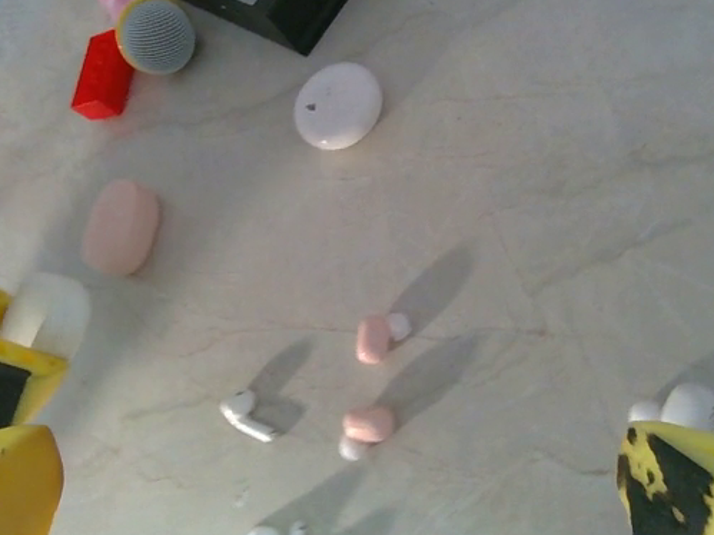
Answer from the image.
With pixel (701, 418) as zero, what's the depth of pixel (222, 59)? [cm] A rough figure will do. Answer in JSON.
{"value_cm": 18}
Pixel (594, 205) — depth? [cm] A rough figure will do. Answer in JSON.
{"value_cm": 24}
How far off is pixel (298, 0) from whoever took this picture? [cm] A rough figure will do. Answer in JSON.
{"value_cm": 31}
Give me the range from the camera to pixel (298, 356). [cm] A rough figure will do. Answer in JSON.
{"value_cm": 28}
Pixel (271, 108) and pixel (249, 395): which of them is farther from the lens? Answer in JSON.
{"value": "pixel (271, 108)"}
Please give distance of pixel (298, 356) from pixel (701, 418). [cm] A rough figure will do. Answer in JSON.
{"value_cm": 17}
